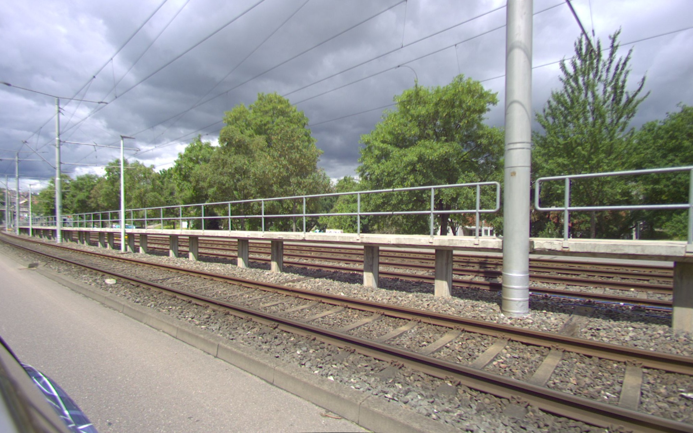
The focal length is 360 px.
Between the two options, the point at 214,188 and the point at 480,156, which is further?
the point at 214,188

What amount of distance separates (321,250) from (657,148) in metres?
18.7

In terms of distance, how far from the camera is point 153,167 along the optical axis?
50704mm

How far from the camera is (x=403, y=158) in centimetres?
2447

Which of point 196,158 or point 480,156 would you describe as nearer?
point 480,156

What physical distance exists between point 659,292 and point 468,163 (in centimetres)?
2508

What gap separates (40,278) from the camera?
32.2ft

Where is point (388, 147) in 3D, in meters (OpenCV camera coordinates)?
(3.42, -4.75, 25.81)

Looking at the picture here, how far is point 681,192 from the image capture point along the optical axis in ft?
110

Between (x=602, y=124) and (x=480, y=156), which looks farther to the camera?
(x=480, y=156)

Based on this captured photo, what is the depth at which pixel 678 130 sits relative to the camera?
3562 centimetres

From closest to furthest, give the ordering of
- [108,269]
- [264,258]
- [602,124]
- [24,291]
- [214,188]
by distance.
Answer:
[24,291], [108,269], [264,258], [602,124], [214,188]

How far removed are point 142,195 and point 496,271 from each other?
52.6 m

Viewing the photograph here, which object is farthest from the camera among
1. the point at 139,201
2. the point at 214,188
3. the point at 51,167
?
the point at 139,201

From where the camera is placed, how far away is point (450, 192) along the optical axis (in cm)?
2440

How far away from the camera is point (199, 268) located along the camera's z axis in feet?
35.1

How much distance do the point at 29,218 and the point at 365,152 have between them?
116 ft

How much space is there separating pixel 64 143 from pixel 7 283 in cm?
2041

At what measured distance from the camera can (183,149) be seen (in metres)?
36.6

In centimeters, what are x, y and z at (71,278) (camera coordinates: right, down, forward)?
(-657, 149, 879)

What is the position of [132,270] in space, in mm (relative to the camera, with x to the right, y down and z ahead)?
(-6543, 1685, 11304)

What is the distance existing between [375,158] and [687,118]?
33644 mm

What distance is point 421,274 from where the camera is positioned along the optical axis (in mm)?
9287
